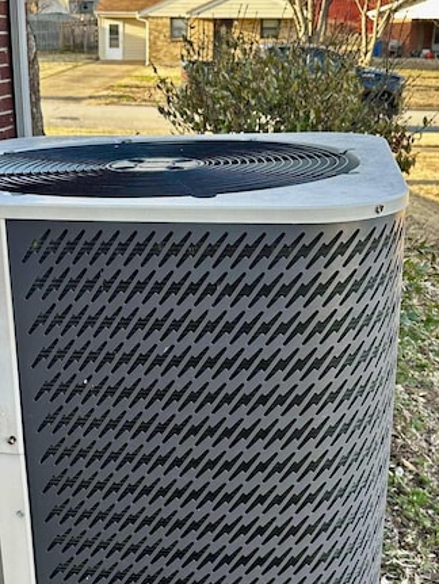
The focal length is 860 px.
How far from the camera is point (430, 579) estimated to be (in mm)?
3043

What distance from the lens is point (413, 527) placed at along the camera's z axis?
3370 millimetres

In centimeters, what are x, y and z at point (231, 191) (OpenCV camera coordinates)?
(2, -18, 156)

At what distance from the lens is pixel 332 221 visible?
4.60 feet

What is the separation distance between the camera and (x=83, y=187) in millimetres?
1659

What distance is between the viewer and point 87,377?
1.47 metres

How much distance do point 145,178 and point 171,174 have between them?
84 mm

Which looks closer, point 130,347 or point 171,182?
point 130,347

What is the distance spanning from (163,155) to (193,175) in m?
0.43

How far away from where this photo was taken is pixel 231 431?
1475 millimetres

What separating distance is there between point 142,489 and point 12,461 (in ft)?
0.80

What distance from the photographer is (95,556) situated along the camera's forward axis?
156cm

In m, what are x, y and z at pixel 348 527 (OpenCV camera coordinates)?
(0.24, 0.43, 1.57)

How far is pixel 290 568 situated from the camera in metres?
1.55

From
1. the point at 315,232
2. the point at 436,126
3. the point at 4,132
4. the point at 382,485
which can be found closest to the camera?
the point at 315,232

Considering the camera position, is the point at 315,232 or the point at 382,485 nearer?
the point at 315,232

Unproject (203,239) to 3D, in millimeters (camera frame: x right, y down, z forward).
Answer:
(-26, -84, 1401)

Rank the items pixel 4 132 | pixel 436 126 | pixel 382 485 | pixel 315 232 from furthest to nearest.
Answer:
pixel 436 126
pixel 4 132
pixel 382 485
pixel 315 232

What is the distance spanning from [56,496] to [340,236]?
27.1 inches

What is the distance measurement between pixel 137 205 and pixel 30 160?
806 millimetres

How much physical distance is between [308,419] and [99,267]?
1.44 ft

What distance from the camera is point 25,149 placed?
2.31 meters
